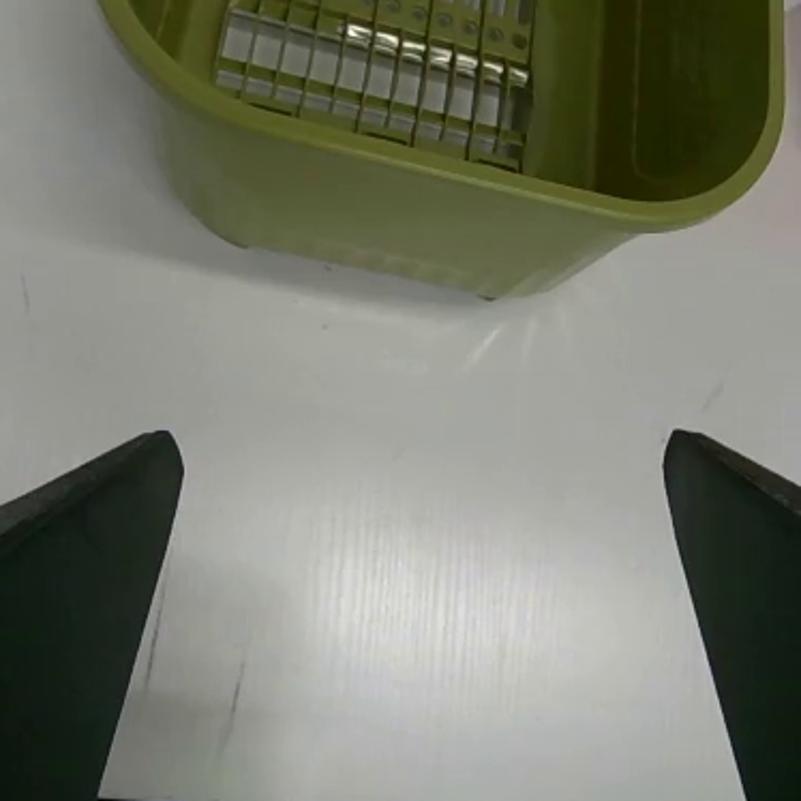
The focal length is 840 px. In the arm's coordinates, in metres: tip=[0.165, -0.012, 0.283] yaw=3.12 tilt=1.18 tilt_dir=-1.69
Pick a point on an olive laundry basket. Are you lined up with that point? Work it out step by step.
Olive laundry basket: at (470, 56)
Spot straight below the gripper: (291, 537)
Gap right in the image ≈ 0.089 m
Gap up in the image ≈ 0.274 m
Image right, in the arm's axes = (cos(yaw), sin(yaw)) = (cos(3.12), sin(3.12)) = (-1.000, 0.022)
Image up, in the arm's axes = (-sin(yaw), cos(yaw)) = (-0.022, -1.000)
Move = gap right × image right + gap up × image up = 0.089 × (-1.000, 0.022) + 0.274 × (-0.022, -1.000) = (-0.095, -0.272) m
New position = tip + move = (0.165, -0.012) + (-0.095, -0.272) = (0.070, -0.284) m
Distance to move = √((-0.095)² + (-0.272)²) = 0.288 m
Lined up (within 0.02 m)? 0.288 ≥ 0.02, so no
